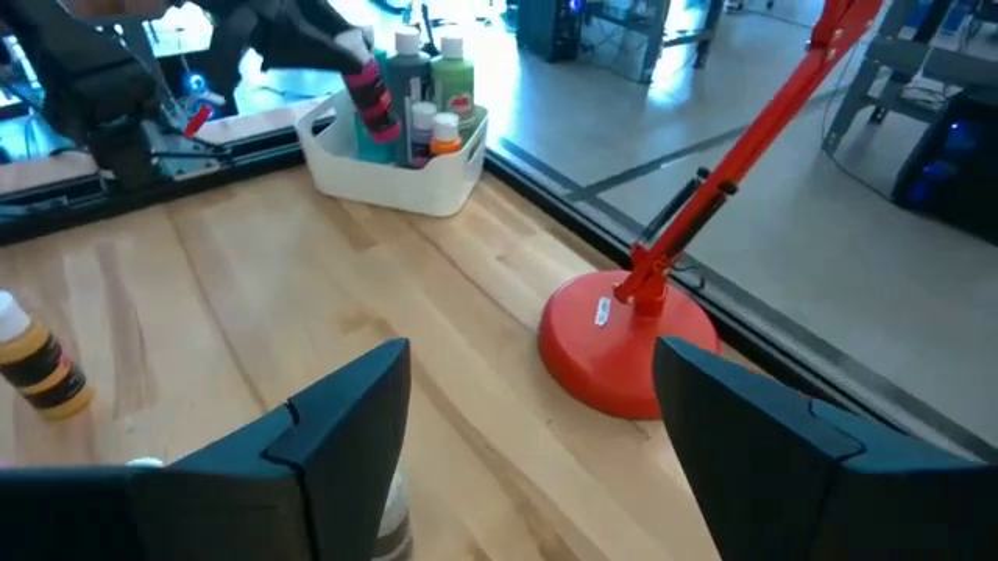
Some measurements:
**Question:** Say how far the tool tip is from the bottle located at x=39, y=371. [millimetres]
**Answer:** 389 millimetres.

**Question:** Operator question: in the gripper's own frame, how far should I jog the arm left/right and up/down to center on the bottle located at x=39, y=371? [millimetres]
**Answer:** 315 millimetres left, 122 millimetres down.

